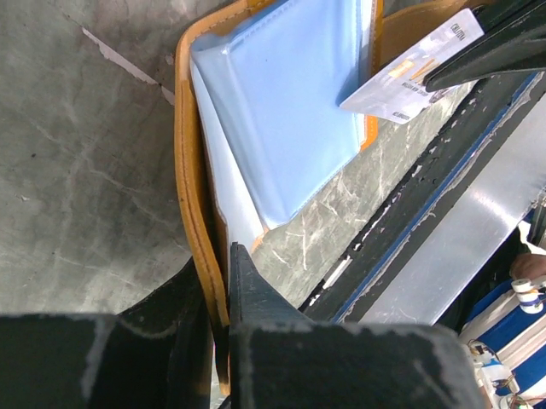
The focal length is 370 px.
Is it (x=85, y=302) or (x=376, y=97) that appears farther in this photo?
(x=376, y=97)

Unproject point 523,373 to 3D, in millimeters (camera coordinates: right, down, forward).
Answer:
(529, 360, 823)

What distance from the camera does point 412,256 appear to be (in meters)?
0.37

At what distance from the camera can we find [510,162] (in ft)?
1.37

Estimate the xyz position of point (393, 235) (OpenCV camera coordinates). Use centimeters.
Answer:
(9.8, 2.6, 31.2)

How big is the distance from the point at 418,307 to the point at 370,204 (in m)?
0.34

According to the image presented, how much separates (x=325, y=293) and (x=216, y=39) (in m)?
0.22

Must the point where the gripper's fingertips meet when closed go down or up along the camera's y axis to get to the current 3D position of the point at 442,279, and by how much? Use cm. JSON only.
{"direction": "down", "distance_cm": 8.5}

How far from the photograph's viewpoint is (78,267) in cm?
12.6

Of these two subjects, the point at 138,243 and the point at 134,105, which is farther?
the point at 138,243

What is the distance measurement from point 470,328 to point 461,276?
14.69 inches

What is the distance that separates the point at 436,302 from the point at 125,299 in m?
0.56

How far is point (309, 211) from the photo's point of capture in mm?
208

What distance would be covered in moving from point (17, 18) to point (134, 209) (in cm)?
6.7

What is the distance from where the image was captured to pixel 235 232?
0.15 meters

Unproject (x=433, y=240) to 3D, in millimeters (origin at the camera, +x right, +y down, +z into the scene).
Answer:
(163, 37, 391)

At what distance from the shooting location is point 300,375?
0.102ft

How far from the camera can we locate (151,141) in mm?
119

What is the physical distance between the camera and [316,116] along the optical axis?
0.15 metres

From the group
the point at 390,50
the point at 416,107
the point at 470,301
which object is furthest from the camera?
the point at 470,301

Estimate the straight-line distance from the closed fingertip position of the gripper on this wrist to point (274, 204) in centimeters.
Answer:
2.9

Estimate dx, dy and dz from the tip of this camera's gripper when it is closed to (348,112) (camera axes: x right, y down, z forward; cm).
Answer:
(5.3, -5.9, 1.9)

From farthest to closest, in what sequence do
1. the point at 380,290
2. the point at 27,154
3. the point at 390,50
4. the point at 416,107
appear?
the point at 380,290
the point at 416,107
the point at 390,50
the point at 27,154

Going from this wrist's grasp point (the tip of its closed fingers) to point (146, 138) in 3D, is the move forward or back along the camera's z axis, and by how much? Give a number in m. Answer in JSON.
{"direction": "back", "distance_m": 0.031}

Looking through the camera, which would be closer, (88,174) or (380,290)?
(88,174)

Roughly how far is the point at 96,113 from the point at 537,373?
1016 millimetres

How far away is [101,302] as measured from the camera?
142 millimetres
